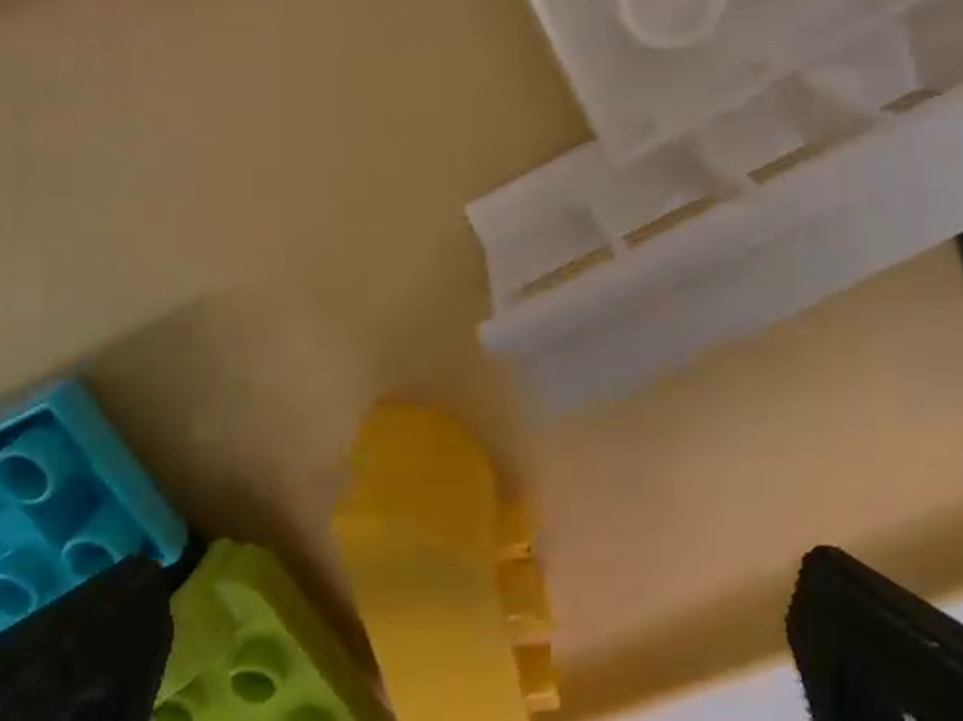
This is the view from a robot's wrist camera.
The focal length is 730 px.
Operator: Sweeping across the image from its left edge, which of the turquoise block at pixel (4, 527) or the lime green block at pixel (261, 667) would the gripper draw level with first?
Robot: The turquoise block
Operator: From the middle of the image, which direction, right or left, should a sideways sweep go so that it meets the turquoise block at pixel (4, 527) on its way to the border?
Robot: Left
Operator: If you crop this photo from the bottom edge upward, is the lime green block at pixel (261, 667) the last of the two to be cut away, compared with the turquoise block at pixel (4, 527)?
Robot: No
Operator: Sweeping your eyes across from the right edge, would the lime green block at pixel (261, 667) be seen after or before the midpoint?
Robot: After
